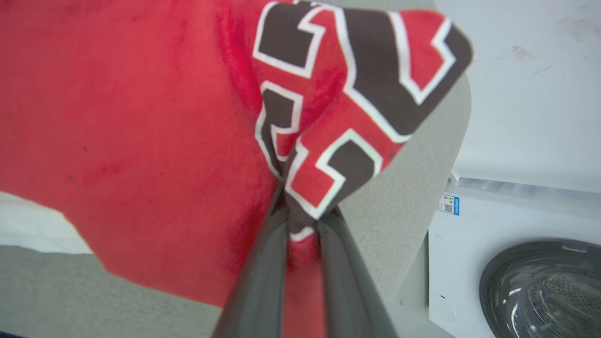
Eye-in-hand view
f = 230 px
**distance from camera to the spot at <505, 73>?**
50.8 centimetres

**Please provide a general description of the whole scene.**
A red piece of fabric with a black and white geometric pattern is bunched up at the gripper over a plain grey surface. To the right stands a white appliance with a dark round door, which appears to be a washing machine.

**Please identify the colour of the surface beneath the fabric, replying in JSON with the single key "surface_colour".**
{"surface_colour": "grey"}

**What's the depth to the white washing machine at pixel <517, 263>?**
71.2 centimetres

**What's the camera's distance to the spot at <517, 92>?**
53.0 centimetres

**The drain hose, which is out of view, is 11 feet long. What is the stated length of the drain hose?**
The stated length of the drain hose is 11 feet.

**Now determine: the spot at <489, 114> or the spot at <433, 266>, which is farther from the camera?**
the spot at <433, 266>

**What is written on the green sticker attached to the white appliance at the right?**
The sticker on the white appliance is blue rather than green, and its text is too small to read.

